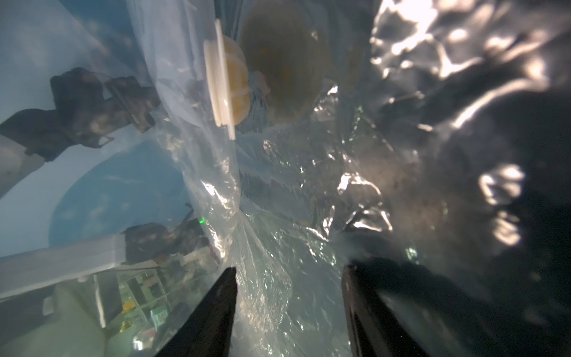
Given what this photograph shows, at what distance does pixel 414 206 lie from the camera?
0.200 feet

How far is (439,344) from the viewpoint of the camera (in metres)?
0.065

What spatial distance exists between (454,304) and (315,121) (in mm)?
72

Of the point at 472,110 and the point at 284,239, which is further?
the point at 284,239

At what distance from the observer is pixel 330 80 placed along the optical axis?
70 mm

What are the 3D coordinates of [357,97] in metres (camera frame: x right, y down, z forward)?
(0.024, -0.022, 0.064)

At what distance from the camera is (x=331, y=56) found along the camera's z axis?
0.067 metres

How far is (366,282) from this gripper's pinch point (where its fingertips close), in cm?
3.7

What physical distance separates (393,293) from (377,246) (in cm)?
1.7

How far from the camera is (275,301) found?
0.177m

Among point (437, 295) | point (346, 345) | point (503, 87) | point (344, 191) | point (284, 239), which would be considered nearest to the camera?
point (503, 87)

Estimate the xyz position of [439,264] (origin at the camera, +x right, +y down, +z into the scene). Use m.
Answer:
(0.046, 0.026, 0.060)

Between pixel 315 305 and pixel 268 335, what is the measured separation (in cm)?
13.1

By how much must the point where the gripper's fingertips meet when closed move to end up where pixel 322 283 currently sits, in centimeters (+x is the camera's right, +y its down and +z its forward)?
(2.1, 0.9, 1.8)

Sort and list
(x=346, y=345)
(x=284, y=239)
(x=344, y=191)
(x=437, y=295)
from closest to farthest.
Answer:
(x=437, y=295) < (x=344, y=191) < (x=346, y=345) < (x=284, y=239)

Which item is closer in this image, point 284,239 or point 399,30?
point 399,30

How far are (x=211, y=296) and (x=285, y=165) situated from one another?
0.068 metres

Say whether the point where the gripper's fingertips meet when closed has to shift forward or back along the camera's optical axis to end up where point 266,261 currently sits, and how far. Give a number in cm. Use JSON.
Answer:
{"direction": "forward", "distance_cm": 7.9}

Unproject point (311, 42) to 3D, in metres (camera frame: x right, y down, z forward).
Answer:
(0.009, -0.042, 0.071)

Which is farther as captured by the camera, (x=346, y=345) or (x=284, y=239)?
(x=284, y=239)

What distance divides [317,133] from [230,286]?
76 mm

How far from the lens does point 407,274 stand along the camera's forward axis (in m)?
0.069

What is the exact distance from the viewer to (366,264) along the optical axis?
0.083 meters

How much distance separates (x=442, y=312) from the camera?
0.204 feet

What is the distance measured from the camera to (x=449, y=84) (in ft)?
0.151

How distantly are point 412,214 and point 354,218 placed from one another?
0.023m

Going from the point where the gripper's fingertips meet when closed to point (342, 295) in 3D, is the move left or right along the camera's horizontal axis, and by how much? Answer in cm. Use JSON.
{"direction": "right", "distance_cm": 2.8}
